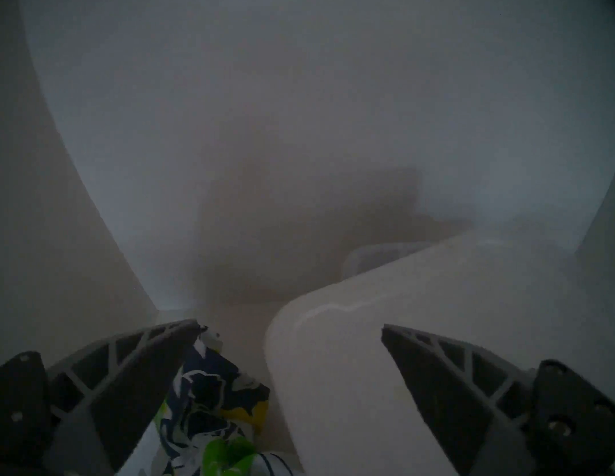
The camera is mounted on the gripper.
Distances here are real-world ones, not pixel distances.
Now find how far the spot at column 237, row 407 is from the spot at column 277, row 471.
Around 11.5 centimetres.
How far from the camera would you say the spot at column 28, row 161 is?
Around 24.3 centimetres.
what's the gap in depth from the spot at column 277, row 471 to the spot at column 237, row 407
Around 10.0 centimetres.
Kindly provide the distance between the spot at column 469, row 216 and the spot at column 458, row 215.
Around 2.2 centimetres.
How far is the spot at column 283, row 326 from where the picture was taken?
Around 23.0 centimetres.
